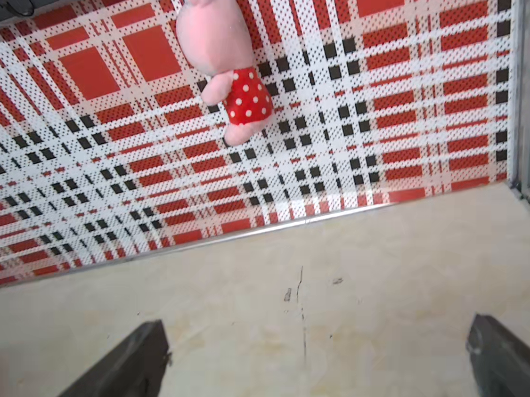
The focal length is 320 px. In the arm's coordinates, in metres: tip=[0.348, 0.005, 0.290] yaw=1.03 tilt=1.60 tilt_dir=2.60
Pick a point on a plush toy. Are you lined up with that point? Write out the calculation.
Plush toy: pixel (211, 30)
Where the gripper would land if lowered vertically: below the image
Error right in the image ≈ -0.109 m
Error up in the image ≈ 0.351 m
Image right, in the arm's axes = (cos(yaw), sin(yaw)) = (cos(1.03), sin(1.03)) = (0.515, 0.857)
Image up, in the arm's axes = (-sin(yaw), cos(yaw)) = (-0.857, 0.515)
Move = error right × image right + error up × image up = -0.109 × (0.515, 0.857) + 0.351 × (-0.857, 0.515) = (-0.357, 0.087) m
Goal = tip + move = (0.348, 0.005) + (-0.357, 0.087) = (-0.009, 0.092) m
Length of the move = √((-0.357)² + 0.087²) = 0.367 m
Lined up (within 0.02 m)? 0.367 ≥ 0.02, so no
